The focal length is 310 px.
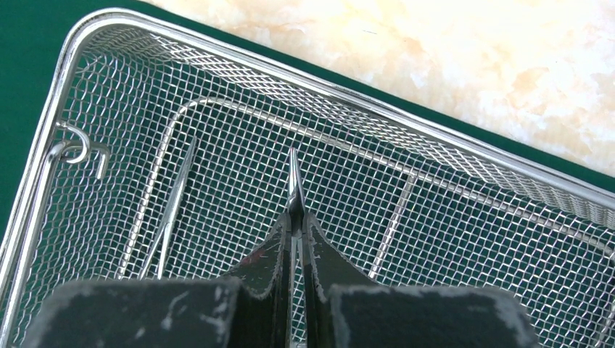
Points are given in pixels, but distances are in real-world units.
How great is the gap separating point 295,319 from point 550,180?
16.2 centimetres

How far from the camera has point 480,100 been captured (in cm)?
19.5

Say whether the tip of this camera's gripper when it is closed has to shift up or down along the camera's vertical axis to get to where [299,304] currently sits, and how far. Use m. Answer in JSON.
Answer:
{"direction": "down", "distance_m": 0.063}

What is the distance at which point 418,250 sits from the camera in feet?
0.656

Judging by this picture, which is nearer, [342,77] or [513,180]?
[513,180]

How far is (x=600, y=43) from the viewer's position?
190 mm

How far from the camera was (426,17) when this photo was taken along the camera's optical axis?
193 mm

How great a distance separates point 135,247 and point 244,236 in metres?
0.074

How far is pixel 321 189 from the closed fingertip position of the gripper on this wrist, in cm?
5.3

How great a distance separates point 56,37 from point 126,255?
151 mm

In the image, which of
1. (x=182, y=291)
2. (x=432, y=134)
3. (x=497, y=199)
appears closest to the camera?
(x=182, y=291)

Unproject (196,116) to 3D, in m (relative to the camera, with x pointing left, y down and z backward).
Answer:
(0.071, -0.038, -0.199)

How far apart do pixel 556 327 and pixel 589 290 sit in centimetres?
3.1

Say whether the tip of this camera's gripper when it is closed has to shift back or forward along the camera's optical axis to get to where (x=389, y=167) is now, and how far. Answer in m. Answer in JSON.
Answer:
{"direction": "forward", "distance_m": 0.048}

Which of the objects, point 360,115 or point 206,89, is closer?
point 360,115

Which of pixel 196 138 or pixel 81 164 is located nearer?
pixel 81 164

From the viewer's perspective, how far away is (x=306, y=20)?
7.73 inches

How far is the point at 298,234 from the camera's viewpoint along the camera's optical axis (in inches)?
4.71

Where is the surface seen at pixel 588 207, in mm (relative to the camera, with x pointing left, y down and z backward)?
(-144, 16, -159)

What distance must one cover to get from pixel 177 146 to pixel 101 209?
60mm

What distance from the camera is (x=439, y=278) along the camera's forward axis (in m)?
0.200

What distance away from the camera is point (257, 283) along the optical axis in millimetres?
71

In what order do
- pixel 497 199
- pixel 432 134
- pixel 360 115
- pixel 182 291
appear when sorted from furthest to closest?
pixel 497 199 → pixel 360 115 → pixel 432 134 → pixel 182 291

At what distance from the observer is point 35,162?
136 mm

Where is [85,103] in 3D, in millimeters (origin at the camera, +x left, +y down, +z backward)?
(110, -36, -153)

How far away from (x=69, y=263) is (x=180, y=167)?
84mm

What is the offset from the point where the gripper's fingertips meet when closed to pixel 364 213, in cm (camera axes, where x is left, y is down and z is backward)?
(-4.0, 0.3, -5.1)
